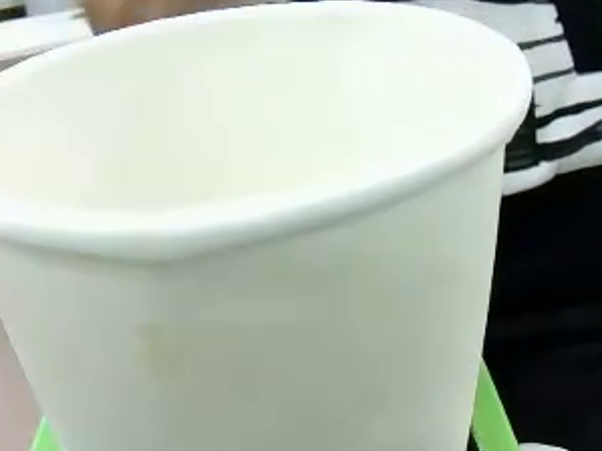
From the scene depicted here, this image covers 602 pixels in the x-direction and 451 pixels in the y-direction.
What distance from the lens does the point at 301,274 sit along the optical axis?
0.234 ft

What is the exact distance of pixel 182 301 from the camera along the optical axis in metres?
0.071

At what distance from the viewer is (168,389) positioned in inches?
3.08

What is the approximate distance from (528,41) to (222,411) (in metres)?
0.300

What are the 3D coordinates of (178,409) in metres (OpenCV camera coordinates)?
(-0.014, 0.021, 0.080)

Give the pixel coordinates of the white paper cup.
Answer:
(250, 309)

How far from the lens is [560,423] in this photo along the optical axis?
1.259ft

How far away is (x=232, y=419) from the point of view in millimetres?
80

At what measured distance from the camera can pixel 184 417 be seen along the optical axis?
80 mm

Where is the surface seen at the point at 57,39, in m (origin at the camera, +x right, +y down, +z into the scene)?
(-0.536, -0.414, 1.533)

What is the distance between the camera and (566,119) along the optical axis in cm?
33.8

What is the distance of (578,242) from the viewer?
362 mm
